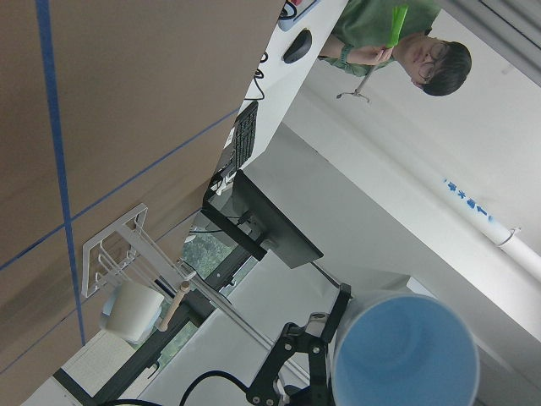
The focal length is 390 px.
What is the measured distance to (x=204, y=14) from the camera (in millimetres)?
458

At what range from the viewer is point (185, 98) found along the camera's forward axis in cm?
56.8

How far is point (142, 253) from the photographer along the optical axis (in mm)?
679

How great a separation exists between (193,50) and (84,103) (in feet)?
0.530

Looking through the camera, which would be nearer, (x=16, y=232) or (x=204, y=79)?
(x=16, y=232)

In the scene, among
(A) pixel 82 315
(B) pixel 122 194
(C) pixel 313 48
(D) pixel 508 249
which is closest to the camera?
(B) pixel 122 194

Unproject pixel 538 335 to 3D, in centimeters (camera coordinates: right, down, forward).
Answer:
(157.5, 76.5, 229.7)

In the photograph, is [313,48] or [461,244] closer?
[313,48]

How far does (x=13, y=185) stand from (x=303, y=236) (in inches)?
28.03

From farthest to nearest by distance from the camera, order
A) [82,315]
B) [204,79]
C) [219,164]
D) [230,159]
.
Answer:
[230,159]
[219,164]
[82,315]
[204,79]

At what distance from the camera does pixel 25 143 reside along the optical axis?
0.369m

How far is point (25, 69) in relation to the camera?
0.310 metres

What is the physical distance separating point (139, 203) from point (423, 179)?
7.157ft

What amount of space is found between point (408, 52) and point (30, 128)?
1391 mm

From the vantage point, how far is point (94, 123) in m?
0.434

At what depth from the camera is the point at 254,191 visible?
40.32 inches

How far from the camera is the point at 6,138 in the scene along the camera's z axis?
34.4 centimetres

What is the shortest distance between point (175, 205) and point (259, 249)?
41.0 cm

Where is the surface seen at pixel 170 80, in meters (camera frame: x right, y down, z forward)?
(-0.128, -0.159, 0.501)

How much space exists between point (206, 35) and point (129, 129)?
0.155 m

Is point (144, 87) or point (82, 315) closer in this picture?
point (144, 87)

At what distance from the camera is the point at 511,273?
2.457m

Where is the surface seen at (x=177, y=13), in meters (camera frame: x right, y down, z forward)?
(-0.099, -0.203, 0.417)
